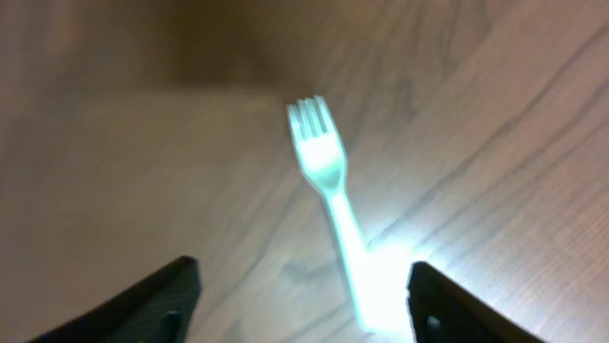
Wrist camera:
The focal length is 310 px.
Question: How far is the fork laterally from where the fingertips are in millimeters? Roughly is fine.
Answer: 9 mm right

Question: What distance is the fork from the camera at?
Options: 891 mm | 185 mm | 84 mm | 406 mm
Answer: 185 mm

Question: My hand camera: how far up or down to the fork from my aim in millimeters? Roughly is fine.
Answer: 8 mm up

